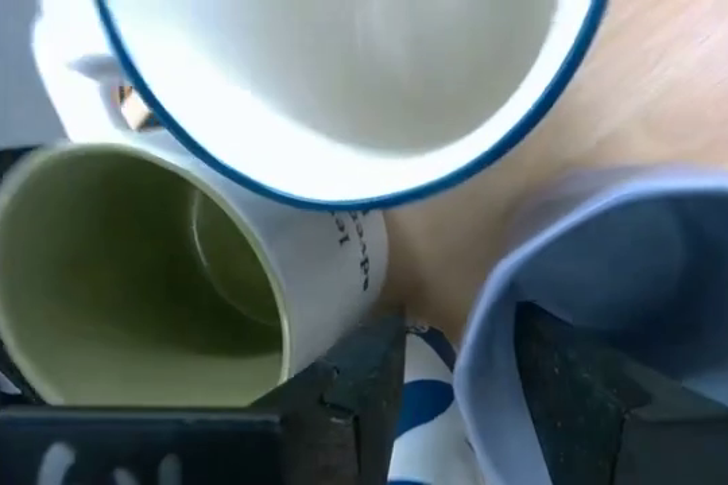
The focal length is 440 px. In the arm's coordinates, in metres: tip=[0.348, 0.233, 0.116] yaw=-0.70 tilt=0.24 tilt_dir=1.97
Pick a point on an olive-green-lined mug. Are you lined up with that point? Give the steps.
Olive-green-lined mug: at (178, 287)
Spot straight below the gripper: (489, 252)
Error right in the image ~ -0.122 m
Error up in the image ~ -0.014 m
Image right, in the arm's axes = (cos(yaw), sin(yaw)) = (cos(-0.70), sin(-0.70)) = (0.765, -0.644)
Image up, in the arm's axes = (-sin(yaw), cos(yaw)) = (0.644, 0.765)
Move = error right * image right + error up * image up = -0.122 * (0.765, -0.644) + (-0.014) * (0.644, 0.765) = (-0.102, 0.068) m
Goal = tip + move = (0.348, 0.233) + (-0.102, 0.068) = (0.246, 0.301) m
Distance to move = sqrt((-0.102)**2 + 0.068**2) = 0.123 m
Lined up (within 0.02 m)? 0.123 >= 0.02, so no
